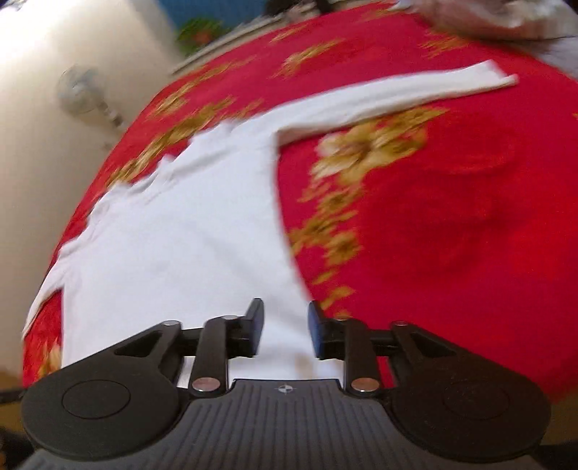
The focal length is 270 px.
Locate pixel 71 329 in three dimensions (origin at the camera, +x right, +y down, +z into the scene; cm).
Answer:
(-37.0, 14.9, 33.9)

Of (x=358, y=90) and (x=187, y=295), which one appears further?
(x=358, y=90)

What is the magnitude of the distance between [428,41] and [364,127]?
19.84 inches

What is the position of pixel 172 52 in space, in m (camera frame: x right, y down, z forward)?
(-0.951, -1.580, 1.705)

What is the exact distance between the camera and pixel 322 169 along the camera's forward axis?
0.323m

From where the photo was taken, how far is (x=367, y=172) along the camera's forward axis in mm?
292

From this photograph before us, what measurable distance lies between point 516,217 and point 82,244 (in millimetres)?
746

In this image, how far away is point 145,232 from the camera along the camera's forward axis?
0.386m

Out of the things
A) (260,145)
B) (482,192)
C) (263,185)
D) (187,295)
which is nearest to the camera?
(482,192)

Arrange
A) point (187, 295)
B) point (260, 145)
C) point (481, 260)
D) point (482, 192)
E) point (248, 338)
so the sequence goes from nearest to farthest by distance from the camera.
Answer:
1. point (248, 338)
2. point (481, 260)
3. point (482, 192)
4. point (187, 295)
5. point (260, 145)

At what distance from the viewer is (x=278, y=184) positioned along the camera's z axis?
336mm

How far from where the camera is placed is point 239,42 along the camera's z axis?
1.624 meters

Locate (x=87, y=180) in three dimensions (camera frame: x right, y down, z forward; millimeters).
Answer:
(-1508, -471, 1610)

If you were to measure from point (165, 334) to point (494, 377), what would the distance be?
99 mm

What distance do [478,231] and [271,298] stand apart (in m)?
0.204

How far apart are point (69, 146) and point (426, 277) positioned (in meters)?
2.293

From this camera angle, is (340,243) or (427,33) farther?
(427,33)

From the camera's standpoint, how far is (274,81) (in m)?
0.615

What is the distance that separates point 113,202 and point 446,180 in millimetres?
613

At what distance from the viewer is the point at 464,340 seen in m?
0.164

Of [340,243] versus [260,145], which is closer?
[340,243]

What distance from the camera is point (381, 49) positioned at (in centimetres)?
54.3

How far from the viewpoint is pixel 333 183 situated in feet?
0.991
